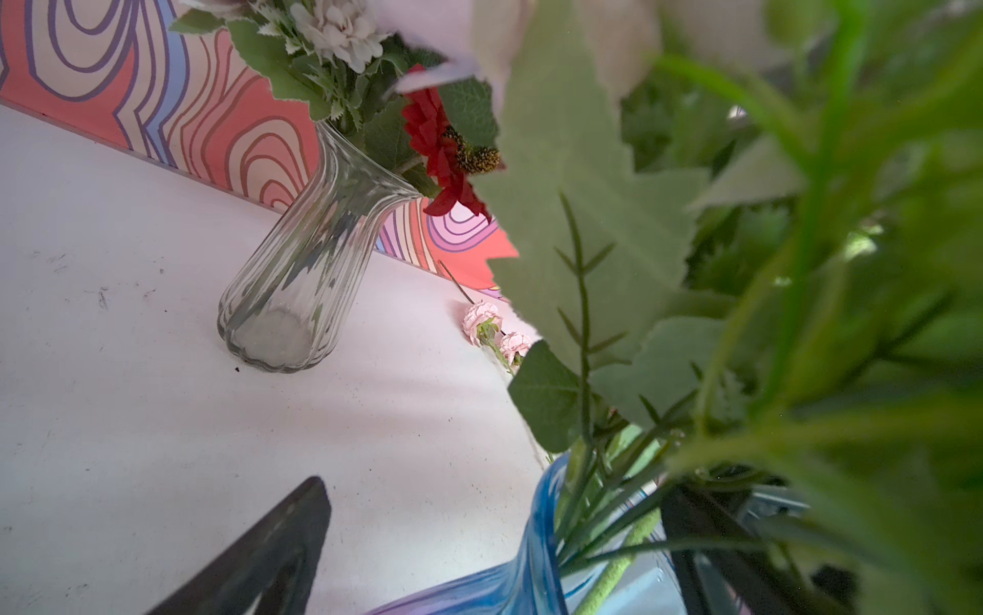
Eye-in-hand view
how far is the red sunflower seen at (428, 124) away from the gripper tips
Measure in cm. It's 15.1 cm.
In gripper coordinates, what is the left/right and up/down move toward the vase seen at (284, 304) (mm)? Aligning the claw with the vase seen at (284, 304) in gripper coordinates takes 176 mm to the left and 44 mm down.
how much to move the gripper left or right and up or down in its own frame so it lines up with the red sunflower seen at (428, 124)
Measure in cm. Shift 3.1 cm to the left and 8.5 cm up.
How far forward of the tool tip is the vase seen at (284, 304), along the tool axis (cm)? Looks like 19.6 cm.
